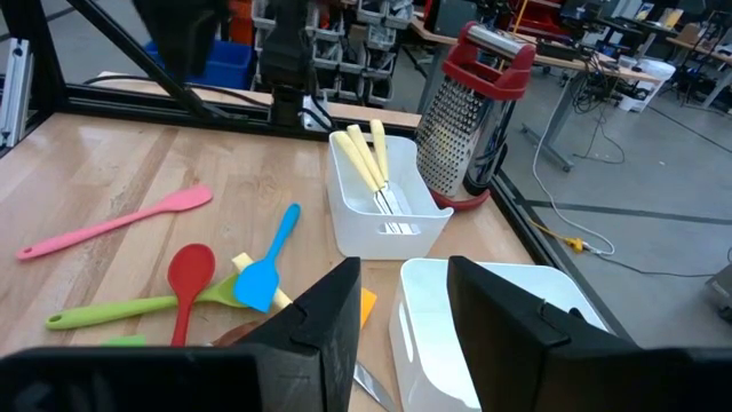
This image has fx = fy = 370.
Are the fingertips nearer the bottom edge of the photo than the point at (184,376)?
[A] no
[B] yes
A

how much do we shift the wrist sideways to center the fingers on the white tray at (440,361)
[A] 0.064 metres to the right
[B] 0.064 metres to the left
A

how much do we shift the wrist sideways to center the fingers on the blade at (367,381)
0.011 metres to the left.

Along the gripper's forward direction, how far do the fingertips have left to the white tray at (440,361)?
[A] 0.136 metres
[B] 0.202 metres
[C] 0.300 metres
B

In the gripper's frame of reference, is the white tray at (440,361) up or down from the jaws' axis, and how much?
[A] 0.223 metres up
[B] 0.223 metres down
B

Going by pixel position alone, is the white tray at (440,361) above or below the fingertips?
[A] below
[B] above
A

